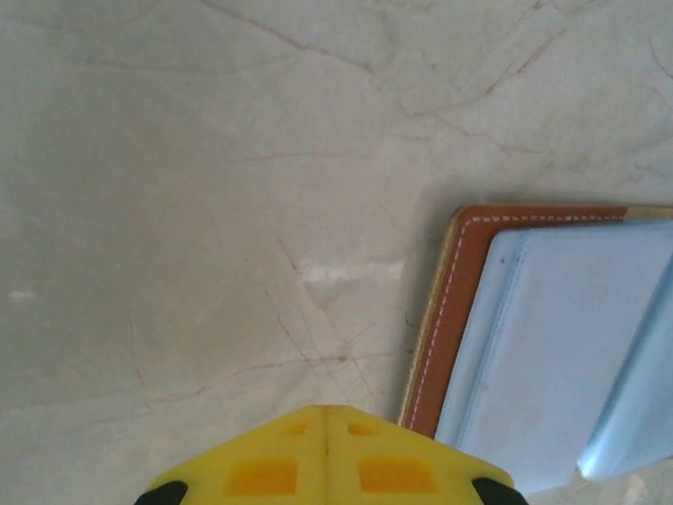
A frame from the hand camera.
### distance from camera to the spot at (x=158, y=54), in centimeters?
About 7.4cm.

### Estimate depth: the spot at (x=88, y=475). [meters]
Depth: 0.102m.

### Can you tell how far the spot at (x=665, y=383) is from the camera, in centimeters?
Looks like 15.4cm.

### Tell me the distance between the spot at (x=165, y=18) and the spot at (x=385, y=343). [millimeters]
About 86mm.

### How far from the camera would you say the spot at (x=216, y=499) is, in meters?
About 0.059m.

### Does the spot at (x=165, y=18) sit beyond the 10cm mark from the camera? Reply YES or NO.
NO

